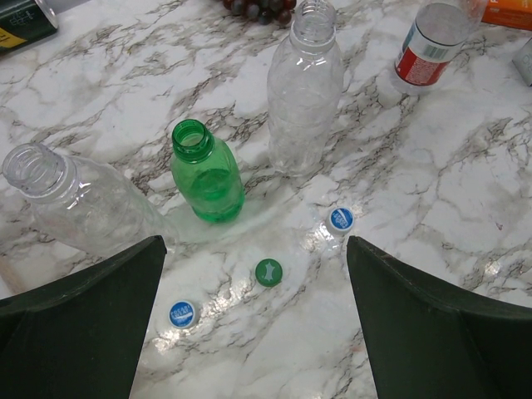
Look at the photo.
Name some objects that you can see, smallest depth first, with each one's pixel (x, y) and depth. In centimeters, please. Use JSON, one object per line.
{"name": "clear plastic bottle", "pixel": [86, 204], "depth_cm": 20.9}
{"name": "clear plastic bottle", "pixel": [305, 76], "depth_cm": 24.0}
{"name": "green plastic bottle", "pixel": [204, 169], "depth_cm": 26.1}
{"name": "blue bottle cap", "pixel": [183, 314], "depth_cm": 33.3}
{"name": "green bottle cap", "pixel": [268, 272], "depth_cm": 34.8}
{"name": "bottle with red label", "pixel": [440, 29], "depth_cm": 35.0}
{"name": "blue bottle cap", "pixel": [340, 220], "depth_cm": 36.4}

